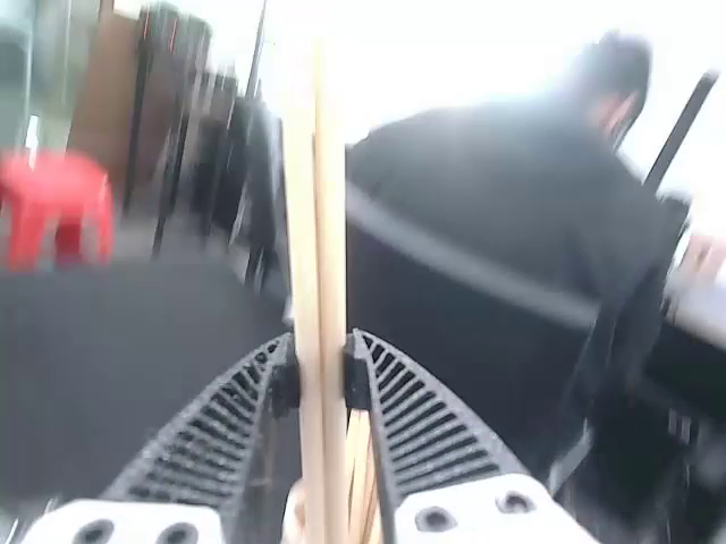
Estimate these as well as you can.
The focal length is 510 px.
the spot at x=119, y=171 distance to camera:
47.7 inches.
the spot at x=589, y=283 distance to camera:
18.6 inches.
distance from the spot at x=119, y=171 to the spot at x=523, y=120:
39.7 inches.
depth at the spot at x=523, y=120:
19.9 inches.
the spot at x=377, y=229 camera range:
19.5 inches.
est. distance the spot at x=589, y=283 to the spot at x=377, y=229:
7.9 inches.
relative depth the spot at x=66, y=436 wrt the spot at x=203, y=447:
11.7 inches.
